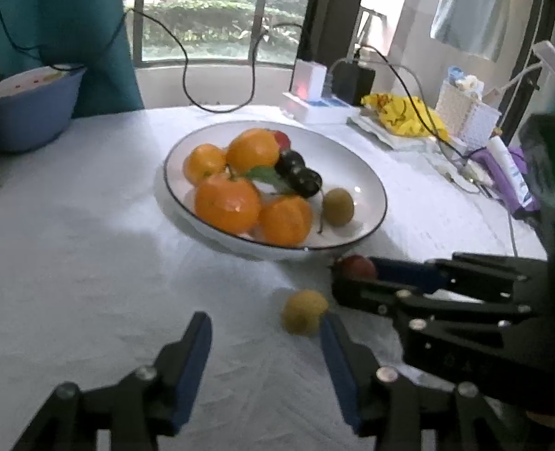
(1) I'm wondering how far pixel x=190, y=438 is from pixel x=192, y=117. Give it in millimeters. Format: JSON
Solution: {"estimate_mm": 346}
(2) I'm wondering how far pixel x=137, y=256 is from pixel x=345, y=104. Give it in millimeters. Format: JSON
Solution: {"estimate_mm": 372}
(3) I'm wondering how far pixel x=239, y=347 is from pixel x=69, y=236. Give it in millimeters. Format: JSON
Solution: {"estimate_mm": 143}
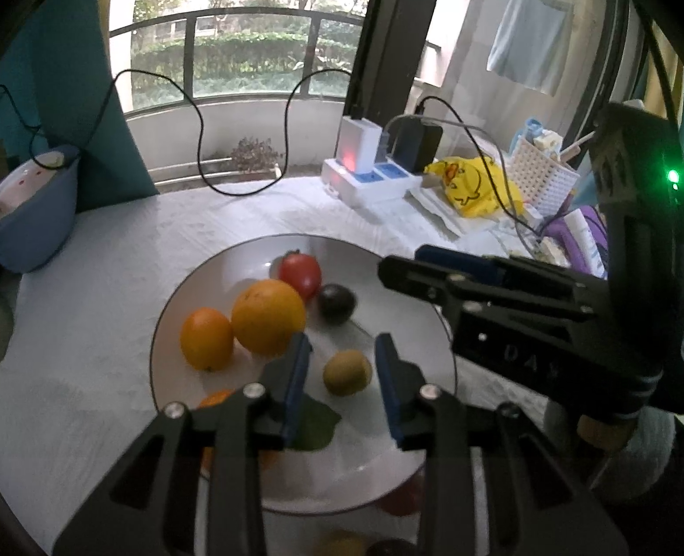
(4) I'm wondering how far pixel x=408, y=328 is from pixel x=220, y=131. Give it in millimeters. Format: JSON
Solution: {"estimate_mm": 1667}
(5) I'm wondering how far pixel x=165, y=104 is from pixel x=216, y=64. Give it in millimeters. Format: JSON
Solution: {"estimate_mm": 394}
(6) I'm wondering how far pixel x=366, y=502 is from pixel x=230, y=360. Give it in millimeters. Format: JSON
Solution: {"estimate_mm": 110}
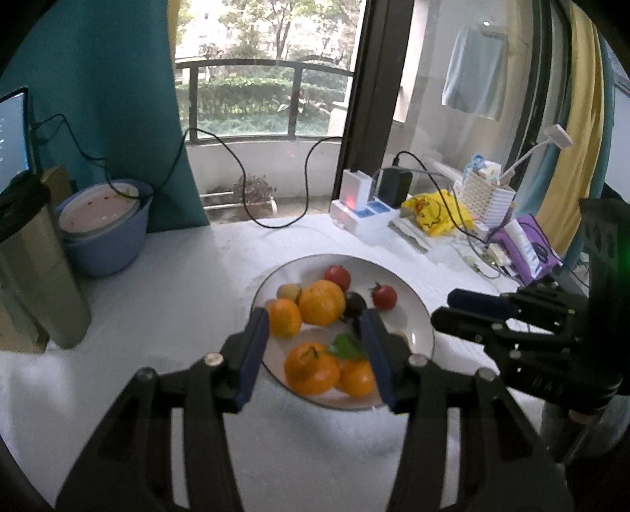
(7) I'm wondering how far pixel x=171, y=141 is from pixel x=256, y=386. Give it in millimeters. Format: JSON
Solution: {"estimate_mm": 277}
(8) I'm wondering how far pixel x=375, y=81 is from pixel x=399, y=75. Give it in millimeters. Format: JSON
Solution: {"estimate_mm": 56}
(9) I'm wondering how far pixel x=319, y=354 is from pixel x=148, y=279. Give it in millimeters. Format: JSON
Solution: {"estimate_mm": 222}
